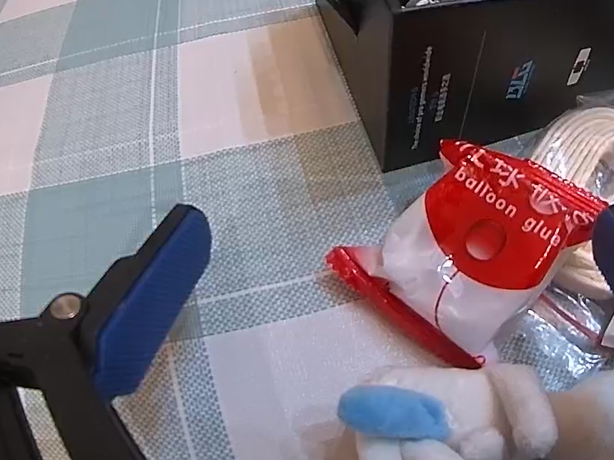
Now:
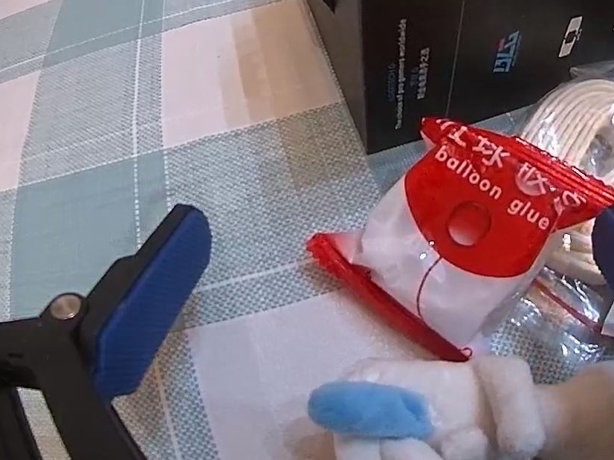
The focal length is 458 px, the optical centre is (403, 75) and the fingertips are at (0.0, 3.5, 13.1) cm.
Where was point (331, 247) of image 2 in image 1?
[351, 260]
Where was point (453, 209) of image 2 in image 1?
[470, 226]
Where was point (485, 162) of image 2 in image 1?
[502, 183]
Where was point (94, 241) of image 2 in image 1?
[108, 247]
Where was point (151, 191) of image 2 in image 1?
[168, 201]
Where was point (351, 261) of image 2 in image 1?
[370, 274]
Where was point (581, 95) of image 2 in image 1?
[587, 122]
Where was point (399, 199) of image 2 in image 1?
[419, 216]
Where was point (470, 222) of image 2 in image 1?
[486, 238]
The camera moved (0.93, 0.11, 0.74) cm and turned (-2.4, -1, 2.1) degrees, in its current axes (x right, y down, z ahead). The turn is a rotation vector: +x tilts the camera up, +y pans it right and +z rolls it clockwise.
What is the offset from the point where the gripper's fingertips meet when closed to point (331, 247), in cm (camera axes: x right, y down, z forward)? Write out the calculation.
Match in image 1: (351, 260)
Lens distortion: small
With the camera's turn undone = (351, 260) rotated by (2.4, 1, -2.1) degrees = (366, 239)
Shift in x = 366 - 331 = 35 px
Pixels from centre = 366 - 403 = -37 px
Depth = (focal length * move right - pixels from centre * move ahead) / shift = (458 * 0.93 - (-37) * 0.74) / 35 = (425.94 - (-27.38)) / 35 = 453.32 / 35 = 13.0 cm
Right of the camera: about -2.2 cm
Down from the camera: about 5.2 cm
From the fingertips = (right, down, depth) - fingertips = (-2.2, 5.2, 13.0) - (0.0, 3.5, 13.1) = (-2.2, 1.7, -0.1) cm
Between the fingers? maybe
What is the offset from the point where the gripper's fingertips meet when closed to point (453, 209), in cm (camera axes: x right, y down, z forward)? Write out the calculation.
Match in image 1: (470, 226)
Lens distortion: small
With the camera's turn undone = (470, 226) rotated by (2.4, 1, -2.1) degrees = (482, 203)
Shift in x = 482 - 453 = 29 px
Pixels from centre = 482 - 403 = 79 px
Depth = (focal length * move right - pixels from centre * move ahead) / shift = (458 * 0.93 - 79 * 0.74) / 29 = (425.94 - 58.46) / 29 = 367.48 / 29 = 12.7 cm
Right of the camera: about 1.4 cm
Down from the camera: about 3.9 cm
From the fingertips = (right, down, depth) - fingertips = (1.4, 3.9, 12.7) - (0.0, 3.5, 13.1) = (1.4, 0.4, -0.4) cm
Between the fingers? yes
